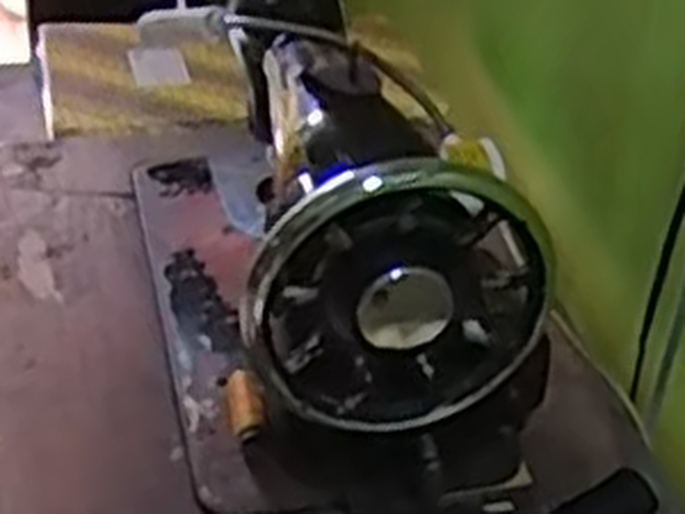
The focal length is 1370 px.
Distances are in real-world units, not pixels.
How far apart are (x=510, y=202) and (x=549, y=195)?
42.4 cm

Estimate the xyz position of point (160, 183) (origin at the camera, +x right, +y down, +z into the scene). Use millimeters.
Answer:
(-124, -50, 955)

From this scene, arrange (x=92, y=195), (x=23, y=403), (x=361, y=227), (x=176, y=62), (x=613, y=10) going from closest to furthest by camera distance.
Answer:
(x=361, y=227) < (x=23, y=403) < (x=613, y=10) < (x=92, y=195) < (x=176, y=62)

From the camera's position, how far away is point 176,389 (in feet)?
2.565

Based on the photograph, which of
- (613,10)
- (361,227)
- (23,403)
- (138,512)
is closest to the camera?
(361,227)

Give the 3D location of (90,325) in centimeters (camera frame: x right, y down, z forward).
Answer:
(-15.0, 4.1, 83.2)

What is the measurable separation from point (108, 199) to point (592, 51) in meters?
0.339

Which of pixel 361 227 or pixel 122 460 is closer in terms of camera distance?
pixel 361 227

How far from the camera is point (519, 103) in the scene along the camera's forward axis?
998 millimetres

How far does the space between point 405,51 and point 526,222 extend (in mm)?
554

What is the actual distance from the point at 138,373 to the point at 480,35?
1.390 feet

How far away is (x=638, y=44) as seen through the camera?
0.839 meters

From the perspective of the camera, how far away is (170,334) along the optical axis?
826 millimetres

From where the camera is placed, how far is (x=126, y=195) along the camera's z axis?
37.21 inches

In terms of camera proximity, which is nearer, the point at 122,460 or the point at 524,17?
the point at 122,460

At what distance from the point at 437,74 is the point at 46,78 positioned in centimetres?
30.5

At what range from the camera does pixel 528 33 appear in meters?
0.987

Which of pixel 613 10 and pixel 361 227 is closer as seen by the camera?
pixel 361 227

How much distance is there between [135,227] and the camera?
0.914 m

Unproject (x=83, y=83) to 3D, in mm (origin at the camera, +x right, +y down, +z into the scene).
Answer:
(-200, -134, 1081)

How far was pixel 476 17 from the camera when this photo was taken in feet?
3.483

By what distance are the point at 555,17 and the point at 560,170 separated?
11.3 centimetres

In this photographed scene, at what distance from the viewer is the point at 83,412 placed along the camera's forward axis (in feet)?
2.522
